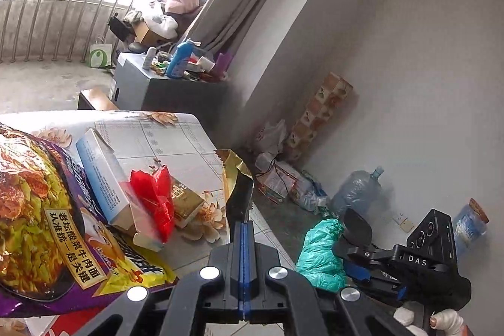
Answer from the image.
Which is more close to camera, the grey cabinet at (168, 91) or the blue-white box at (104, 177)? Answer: The blue-white box, it seems.
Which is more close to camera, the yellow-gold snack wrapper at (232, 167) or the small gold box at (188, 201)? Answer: The yellow-gold snack wrapper, it seems.
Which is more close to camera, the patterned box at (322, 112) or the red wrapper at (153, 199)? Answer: The red wrapper, it seems.
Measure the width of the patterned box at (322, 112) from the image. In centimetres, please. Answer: About 17.5 cm across.
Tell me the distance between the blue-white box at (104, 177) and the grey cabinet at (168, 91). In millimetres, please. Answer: Around 882 mm.
